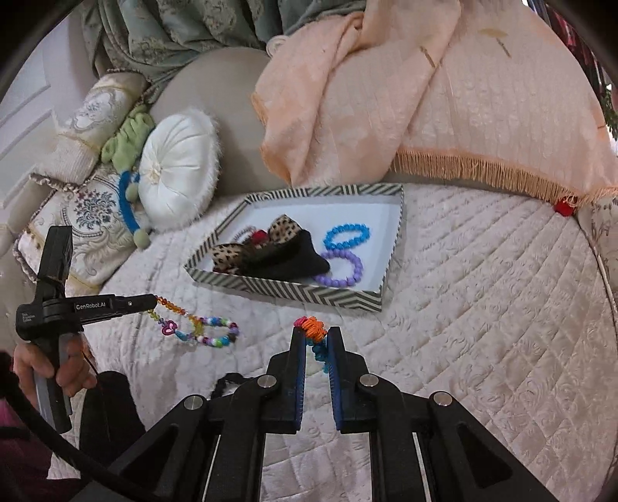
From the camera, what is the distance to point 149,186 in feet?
1.947

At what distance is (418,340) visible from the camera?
210 mm

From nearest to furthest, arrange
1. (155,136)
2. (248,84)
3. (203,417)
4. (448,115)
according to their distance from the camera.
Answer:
(203,417)
(448,115)
(248,84)
(155,136)

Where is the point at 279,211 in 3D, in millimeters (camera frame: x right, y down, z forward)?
(-65, -128, 473)

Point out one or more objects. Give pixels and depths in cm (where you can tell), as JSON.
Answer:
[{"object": "purple bead bracelet", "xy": [343, 267]}, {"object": "black scrunchie", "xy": [227, 380], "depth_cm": 22.1}, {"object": "bed", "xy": [482, 309], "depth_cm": 20.5}, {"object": "coil bracelet", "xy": [312, 326]}, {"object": "blue bead bracelet", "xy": [346, 236]}, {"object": "striped box", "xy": [293, 291], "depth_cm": 27.6}]

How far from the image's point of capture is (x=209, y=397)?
0.728 feet

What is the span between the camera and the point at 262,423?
6.0 centimetres

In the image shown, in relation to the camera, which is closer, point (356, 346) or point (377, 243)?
point (356, 346)

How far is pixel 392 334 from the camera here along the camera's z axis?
225mm

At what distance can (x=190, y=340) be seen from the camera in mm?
291

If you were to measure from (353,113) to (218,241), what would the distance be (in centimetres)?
36.1

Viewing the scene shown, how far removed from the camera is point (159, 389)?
0.244m

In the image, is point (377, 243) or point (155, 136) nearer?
point (377, 243)

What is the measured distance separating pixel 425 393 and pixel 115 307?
303 mm

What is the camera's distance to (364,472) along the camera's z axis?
13.6cm

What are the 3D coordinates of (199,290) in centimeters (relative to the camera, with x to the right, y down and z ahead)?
(-18.7, 2.9, 37.0)

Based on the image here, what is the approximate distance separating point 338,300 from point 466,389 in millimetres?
162

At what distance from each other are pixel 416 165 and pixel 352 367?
417 mm
